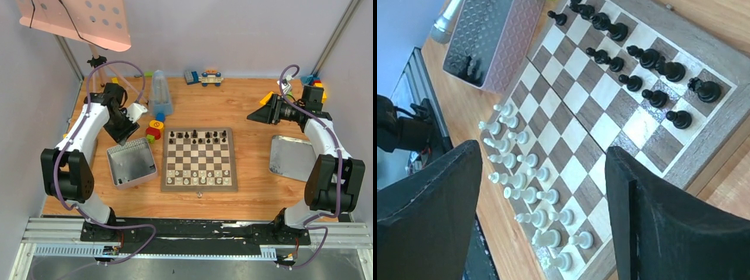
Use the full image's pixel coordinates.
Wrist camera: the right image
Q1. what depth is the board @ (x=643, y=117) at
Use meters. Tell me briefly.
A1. It's about 0.340m away.

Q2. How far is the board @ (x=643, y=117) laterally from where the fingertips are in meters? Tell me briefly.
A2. I'd say 0.085m to the right.

